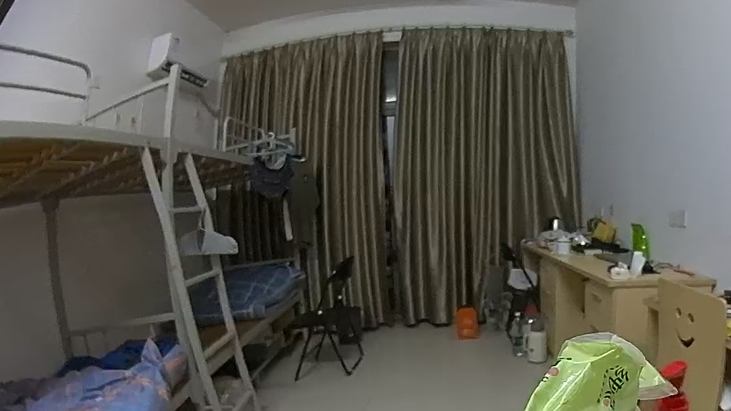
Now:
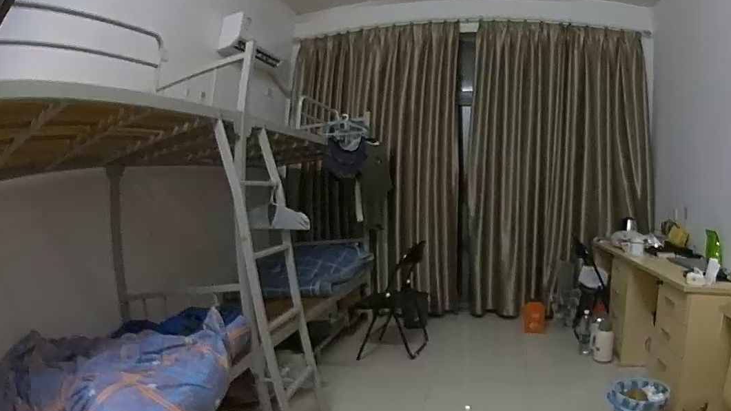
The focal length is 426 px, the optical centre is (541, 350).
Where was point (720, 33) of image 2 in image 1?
[640, 29]
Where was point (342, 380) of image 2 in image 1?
[282, 402]
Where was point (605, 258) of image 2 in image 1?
[533, 259]
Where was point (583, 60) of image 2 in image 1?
[506, 64]
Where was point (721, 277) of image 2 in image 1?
[647, 270]
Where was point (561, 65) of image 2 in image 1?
[484, 69]
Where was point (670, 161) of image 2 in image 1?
[594, 159]
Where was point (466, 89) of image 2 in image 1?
[390, 99]
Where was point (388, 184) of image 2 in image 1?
[316, 201]
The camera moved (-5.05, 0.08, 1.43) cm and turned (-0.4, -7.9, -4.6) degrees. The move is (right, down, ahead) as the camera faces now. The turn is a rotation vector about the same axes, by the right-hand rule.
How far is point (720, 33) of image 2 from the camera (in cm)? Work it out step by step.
In image 1: (640, 29)
Lens distortion: too large to triangulate
Estimated depth ≈ 200.6 cm
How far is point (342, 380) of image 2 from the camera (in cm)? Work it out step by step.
In image 1: (282, 402)
Lens distortion: too large to triangulate
Estimated depth ≈ 238.9 cm
